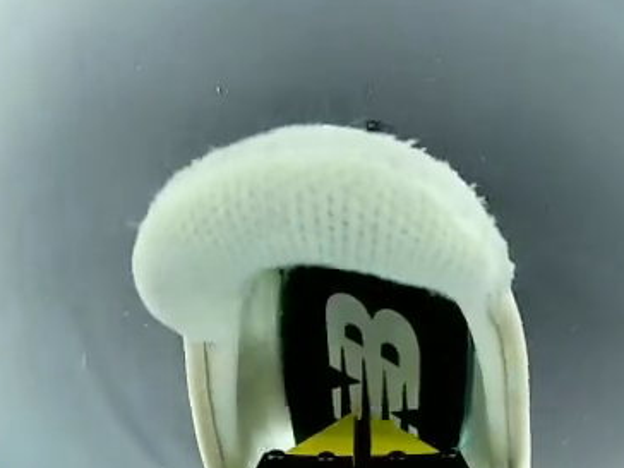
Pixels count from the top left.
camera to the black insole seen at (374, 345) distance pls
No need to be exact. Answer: 10 cm
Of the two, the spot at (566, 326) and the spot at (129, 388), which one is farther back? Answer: The spot at (129, 388)
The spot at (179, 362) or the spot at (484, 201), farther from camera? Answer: The spot at (179, 362)
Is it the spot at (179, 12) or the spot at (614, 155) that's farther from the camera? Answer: The spot at (179, 12)
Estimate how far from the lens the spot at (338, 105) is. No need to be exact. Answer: 15 cm
